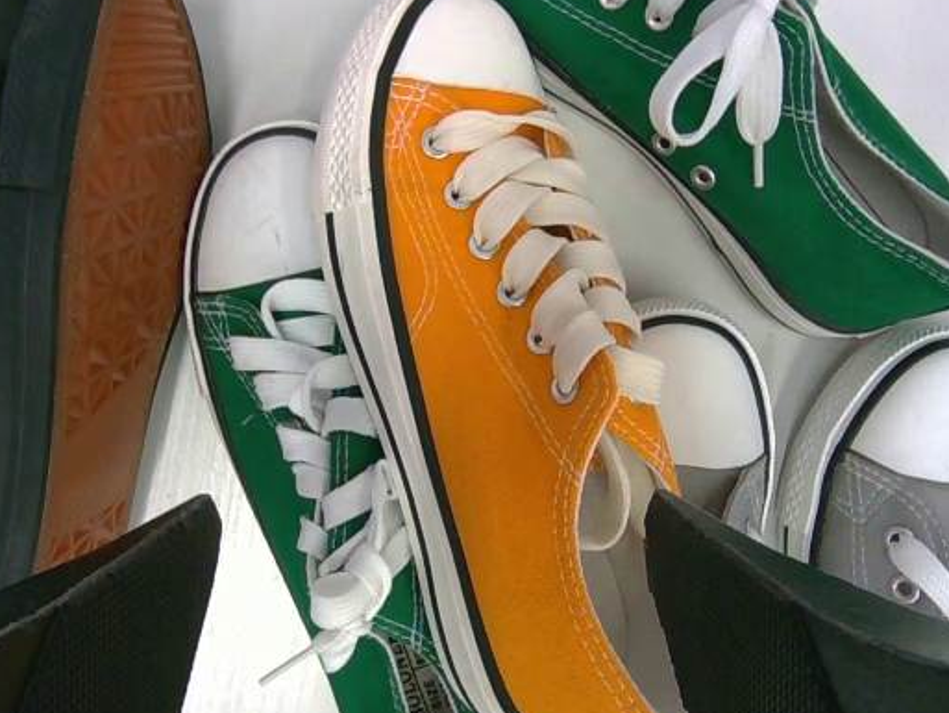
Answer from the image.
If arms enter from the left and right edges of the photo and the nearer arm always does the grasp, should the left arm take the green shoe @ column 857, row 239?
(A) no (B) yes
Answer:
A
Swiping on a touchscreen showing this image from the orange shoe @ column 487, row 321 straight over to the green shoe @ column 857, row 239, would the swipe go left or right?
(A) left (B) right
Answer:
B
